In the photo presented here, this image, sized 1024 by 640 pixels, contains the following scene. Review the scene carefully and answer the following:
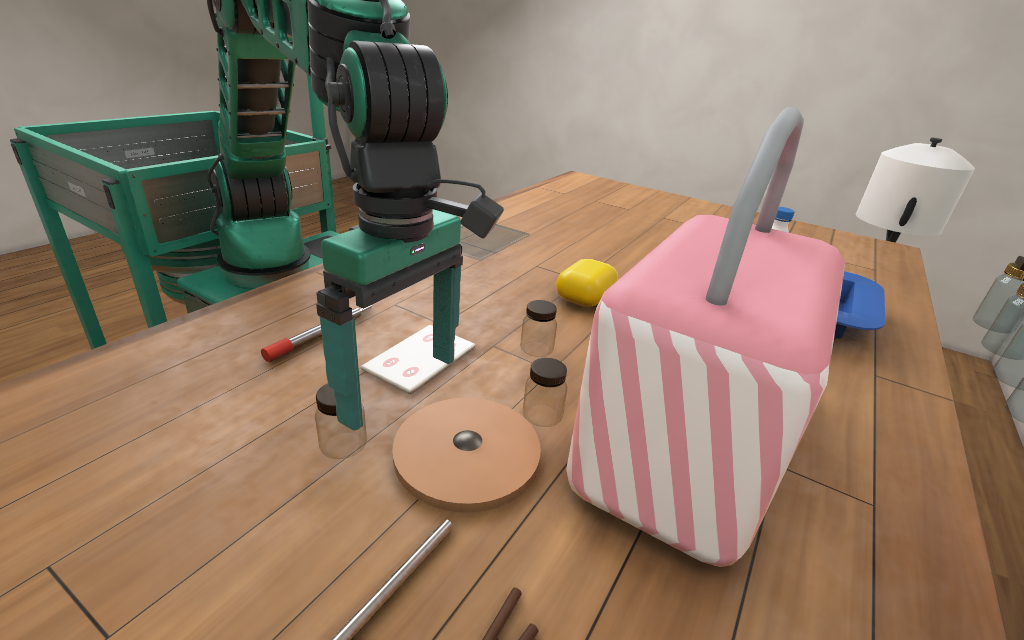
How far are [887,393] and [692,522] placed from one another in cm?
54.5

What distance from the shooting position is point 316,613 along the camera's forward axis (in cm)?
45.4

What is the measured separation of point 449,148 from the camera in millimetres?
3870

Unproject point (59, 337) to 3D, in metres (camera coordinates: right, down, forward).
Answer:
(-1.902, 0.074, 2.158)

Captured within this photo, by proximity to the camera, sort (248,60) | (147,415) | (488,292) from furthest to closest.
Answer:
1. (488,292)
2. (248,60)
3. (147,415)

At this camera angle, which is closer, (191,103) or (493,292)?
(493,292)

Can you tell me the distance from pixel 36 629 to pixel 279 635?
0.647 feet

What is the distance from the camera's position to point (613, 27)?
115.33 inches

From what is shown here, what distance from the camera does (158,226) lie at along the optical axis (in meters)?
1.01

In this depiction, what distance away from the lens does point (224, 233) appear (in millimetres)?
1001

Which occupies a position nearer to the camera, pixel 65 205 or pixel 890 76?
pixel 65 205

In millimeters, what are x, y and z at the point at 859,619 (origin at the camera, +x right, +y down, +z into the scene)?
(330, 285, 488)

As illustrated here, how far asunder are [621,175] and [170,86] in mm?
2854

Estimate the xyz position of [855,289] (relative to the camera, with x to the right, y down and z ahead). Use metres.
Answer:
(0.692, -0.061, 1.034)

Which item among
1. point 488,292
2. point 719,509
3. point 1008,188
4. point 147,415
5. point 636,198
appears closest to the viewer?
point 719,509

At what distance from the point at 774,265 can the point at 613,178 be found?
2.90 m

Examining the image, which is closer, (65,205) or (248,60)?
(248,60)

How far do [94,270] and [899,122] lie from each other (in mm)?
4080

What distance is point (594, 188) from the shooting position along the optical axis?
1754 mm

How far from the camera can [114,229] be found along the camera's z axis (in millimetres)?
1050

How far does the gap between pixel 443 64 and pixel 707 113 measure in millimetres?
1866

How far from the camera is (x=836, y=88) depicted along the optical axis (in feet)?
8.19

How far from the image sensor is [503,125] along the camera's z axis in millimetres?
3550
